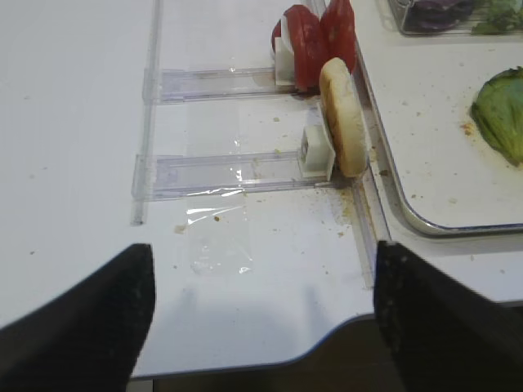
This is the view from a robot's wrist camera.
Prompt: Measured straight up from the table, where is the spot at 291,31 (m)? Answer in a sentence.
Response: Its height is 0.051 m.

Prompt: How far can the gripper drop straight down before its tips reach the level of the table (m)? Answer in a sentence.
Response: The tips are 0.155 m up.

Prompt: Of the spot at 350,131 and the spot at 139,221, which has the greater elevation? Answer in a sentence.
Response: The spot at 350,131 is higher.

